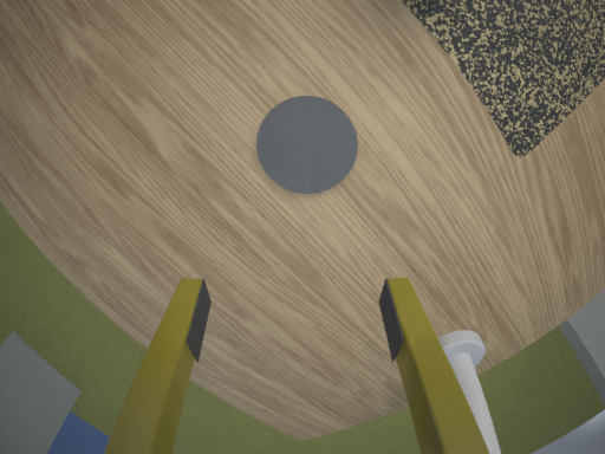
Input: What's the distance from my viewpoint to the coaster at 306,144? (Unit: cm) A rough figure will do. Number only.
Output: 25
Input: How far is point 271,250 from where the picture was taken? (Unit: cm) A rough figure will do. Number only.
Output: 31
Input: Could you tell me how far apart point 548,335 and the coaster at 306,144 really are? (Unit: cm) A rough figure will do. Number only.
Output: 173
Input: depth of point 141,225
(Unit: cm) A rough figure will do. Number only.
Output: 31
